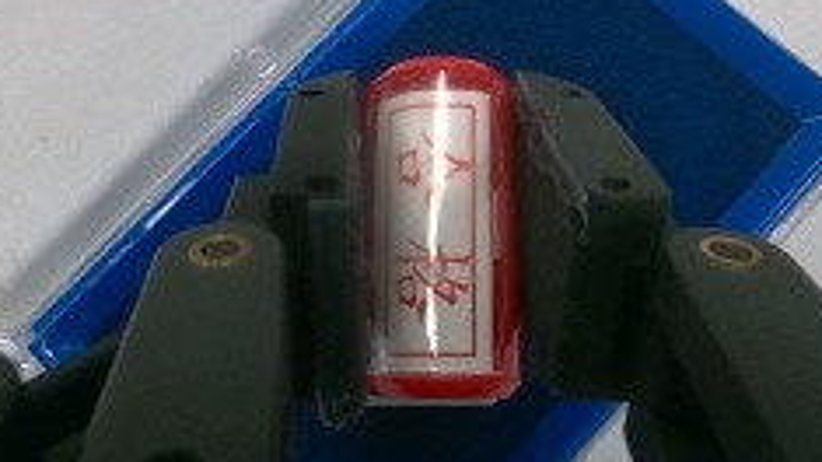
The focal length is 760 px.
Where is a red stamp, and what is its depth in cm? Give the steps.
Pixel: (435, 253)
Endpoints: (438, 57), (443, 403)
Apparent size = √((443 - 438)² + (403 - 57)²) = 346 px
Actual size ≈ 4.8 cm
Depth = focal length · actual size / apparent size = 760 · 4.8 / 346 = 10.5 cm
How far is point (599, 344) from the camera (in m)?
0.09
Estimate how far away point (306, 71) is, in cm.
13.7
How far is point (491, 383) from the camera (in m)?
0.10
